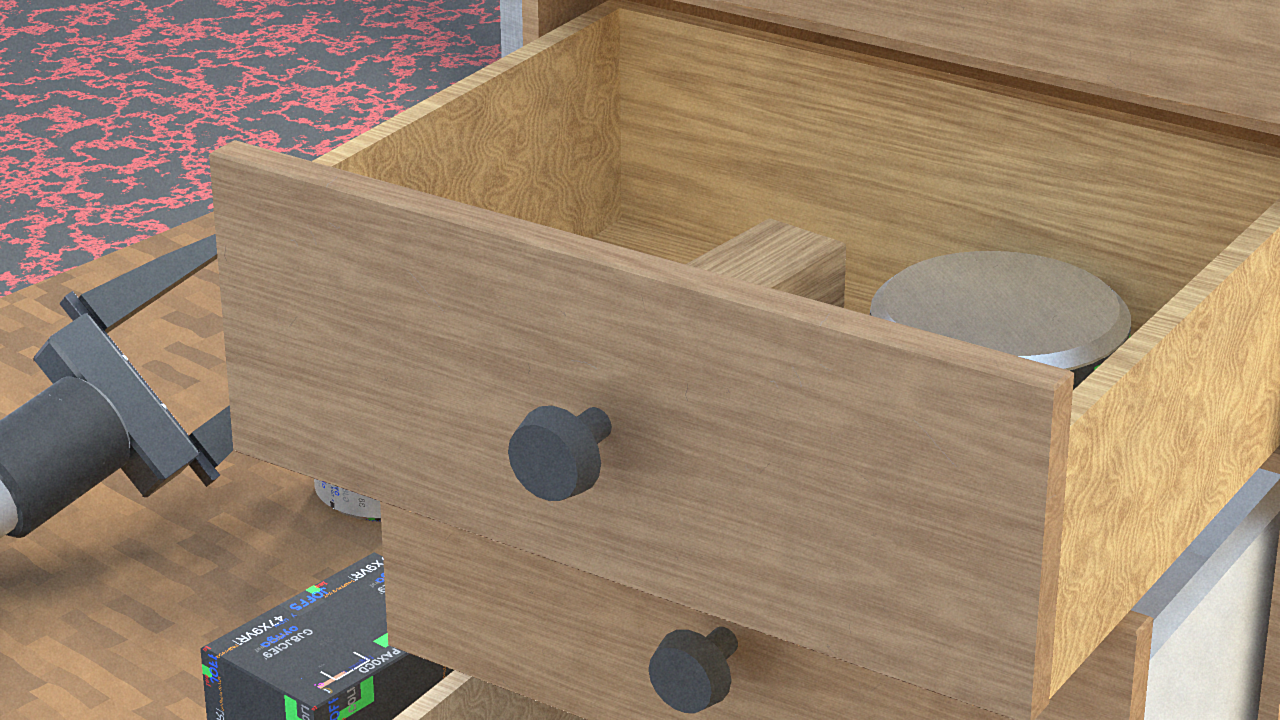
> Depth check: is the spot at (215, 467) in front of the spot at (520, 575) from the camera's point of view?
Nope.
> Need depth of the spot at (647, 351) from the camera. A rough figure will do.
32 in.
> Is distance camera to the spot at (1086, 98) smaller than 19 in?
Nope.
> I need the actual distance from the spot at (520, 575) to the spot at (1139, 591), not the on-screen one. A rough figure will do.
9 in.
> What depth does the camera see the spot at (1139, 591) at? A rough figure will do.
33 in.
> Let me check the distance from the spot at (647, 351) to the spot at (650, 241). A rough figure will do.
10 in.
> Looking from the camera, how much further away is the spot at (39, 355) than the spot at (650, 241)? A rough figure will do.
19 in.
